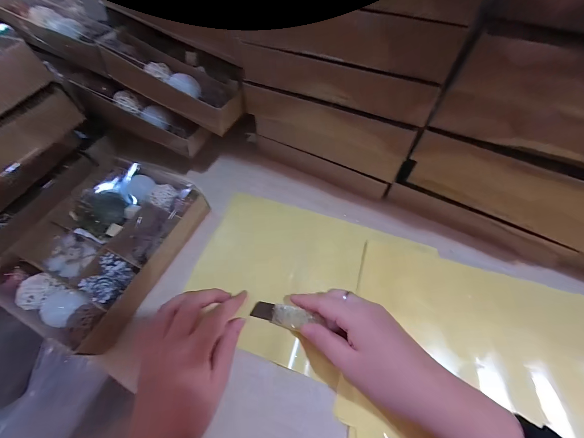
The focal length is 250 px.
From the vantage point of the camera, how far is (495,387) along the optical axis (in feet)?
0.75

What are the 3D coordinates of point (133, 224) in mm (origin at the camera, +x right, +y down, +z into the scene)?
(-204, 7, 320)

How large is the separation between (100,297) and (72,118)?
0.24 m

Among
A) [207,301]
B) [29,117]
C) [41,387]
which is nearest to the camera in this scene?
[207,301]

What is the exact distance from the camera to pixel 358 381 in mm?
197

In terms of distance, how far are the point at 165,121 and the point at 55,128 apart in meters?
0.13

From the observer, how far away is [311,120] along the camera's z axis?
1.001ft

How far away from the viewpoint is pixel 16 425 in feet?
1.68

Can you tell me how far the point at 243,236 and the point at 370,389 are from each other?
0.22 metres

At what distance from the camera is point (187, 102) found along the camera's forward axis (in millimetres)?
292

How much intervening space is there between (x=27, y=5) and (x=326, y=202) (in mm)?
456

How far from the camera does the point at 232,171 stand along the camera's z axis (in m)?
0.39

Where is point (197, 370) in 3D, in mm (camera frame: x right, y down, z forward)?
(-82, 131, 215)

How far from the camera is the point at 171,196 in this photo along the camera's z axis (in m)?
0.33

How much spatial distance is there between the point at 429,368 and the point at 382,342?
39 millimetres

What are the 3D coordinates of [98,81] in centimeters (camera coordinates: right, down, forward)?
(-25.6, -18.2, 32.9)

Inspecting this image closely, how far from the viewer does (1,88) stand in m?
0.27

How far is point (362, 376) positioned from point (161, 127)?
353 millimetres

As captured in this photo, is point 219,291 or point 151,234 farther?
point 151,234

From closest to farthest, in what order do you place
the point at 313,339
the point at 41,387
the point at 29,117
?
the point at 313,339, the point at 29,117, the point at 41,387

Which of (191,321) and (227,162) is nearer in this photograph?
(191,321)

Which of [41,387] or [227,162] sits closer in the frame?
[227,162]

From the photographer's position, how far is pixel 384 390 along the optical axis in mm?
189
